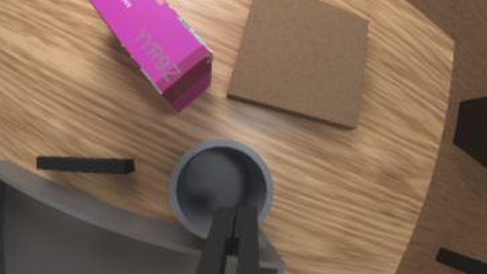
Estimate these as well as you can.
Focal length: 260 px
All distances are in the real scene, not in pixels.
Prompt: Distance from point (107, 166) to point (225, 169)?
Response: ~110mm

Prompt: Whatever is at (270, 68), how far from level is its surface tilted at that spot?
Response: ~0°

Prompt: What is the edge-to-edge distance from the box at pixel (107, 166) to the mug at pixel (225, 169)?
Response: ~46mm

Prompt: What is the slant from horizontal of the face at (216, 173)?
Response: ~0°

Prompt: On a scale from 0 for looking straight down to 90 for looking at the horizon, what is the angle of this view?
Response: ~8°

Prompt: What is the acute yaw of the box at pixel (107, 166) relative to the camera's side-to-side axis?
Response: ~1°

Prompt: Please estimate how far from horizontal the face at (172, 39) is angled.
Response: ~0°

